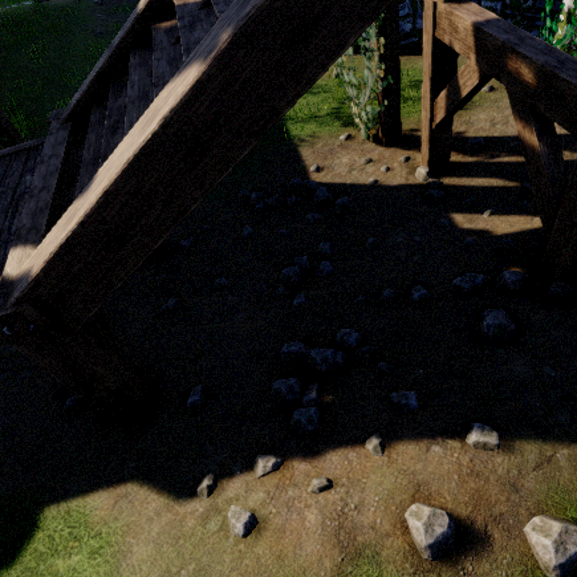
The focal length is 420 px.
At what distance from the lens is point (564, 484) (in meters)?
2.80

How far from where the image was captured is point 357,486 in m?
2.99

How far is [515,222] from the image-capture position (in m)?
5.72

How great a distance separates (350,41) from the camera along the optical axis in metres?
2.42

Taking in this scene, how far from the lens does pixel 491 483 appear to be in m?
2.84

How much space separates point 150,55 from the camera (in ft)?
15.3

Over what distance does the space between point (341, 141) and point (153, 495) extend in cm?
728

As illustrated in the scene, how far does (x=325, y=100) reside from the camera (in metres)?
9.50

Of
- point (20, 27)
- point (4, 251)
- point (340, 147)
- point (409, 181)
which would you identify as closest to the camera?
point (4, 251)

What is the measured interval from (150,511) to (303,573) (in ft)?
4.58

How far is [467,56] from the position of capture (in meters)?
5.01

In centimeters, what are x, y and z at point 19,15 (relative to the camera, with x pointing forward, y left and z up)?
(1657, 975, 994)

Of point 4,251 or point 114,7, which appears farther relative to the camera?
point 114,7

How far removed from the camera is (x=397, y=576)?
253cm

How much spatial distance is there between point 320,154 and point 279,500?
6887 millimetres

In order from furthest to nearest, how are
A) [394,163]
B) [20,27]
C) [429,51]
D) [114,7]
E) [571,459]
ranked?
[114,7]
[20,27]
[394,163]
[429,51]
[571,459]

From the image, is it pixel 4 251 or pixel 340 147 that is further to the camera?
pixel 340 147

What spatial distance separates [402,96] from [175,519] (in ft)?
28.5

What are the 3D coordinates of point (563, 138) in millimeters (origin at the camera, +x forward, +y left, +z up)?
(6871, -4544, 2458)

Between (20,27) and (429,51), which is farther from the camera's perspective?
(20,27)

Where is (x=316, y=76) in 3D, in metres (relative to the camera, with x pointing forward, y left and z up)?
(2.51, -0.17, 1.22)

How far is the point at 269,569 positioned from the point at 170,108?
291 centimetres

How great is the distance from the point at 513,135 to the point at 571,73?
4075 millimetres
